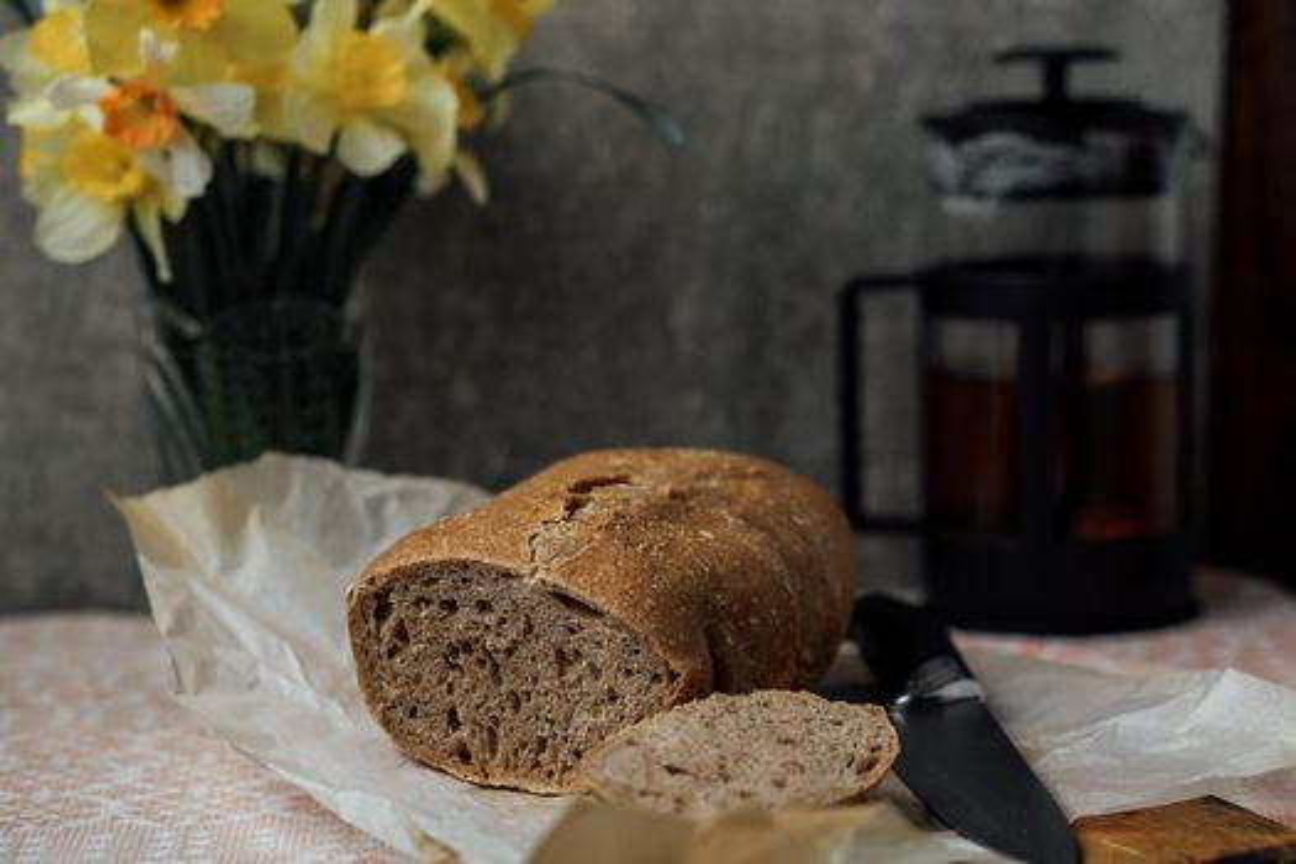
depth separation the loaf of bread seen at x=596, y=608 to the glass vase seen at x=253, y=383 ... 16 centimetres
depth order the slice of bread seen at x=744, y=756 vs the french press black lid seen at x=1055, y=137 - farther ... the french press black lid
sensor-to-french press seen at x=1047, y=364 distance ... 105 centimetres
